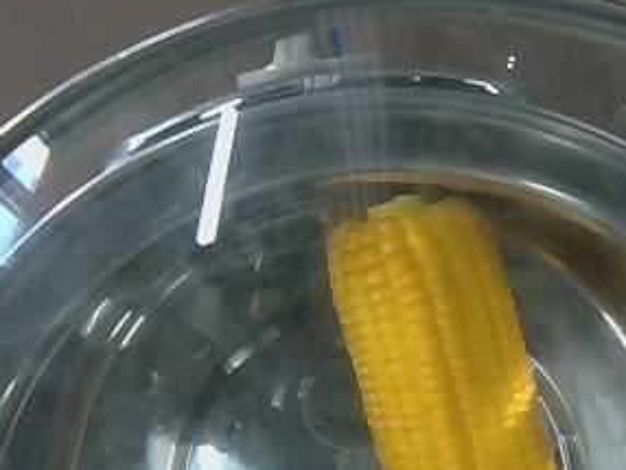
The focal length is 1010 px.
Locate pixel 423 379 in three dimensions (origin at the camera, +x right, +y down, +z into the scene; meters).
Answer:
(0.029, 0.038, 0.264)

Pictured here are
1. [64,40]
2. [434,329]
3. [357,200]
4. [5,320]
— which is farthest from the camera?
[64,40]

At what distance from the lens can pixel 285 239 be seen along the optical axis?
239mm

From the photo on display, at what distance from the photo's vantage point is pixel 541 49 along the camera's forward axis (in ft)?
0.630

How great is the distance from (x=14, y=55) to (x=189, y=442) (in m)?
0.165

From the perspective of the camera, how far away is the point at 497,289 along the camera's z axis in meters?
0.269

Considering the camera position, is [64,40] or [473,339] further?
[64,40]

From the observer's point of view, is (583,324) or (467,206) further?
(583,324)

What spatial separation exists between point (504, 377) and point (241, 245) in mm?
83

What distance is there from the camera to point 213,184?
0.701 ft

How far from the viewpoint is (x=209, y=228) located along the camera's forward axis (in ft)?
0.732

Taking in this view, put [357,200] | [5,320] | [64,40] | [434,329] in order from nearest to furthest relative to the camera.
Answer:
1. [5,320]
2. [357,200]
3. [434,329]
4. [64,40]

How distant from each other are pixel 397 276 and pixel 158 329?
0.063 metres

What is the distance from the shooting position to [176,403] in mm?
258

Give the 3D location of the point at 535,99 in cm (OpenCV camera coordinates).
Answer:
(4.4, -2.7, 20.0)

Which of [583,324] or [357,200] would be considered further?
[583,324]

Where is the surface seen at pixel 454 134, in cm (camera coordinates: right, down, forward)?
(2.9, -2.1, 21.0)

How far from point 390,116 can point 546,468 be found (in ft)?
0.400

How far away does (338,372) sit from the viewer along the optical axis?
0.911ft

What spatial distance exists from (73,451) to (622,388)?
6.01 inches

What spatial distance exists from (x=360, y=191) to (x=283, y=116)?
3.3cm

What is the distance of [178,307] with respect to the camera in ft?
0.786

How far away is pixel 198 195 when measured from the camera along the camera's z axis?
8.43 inches
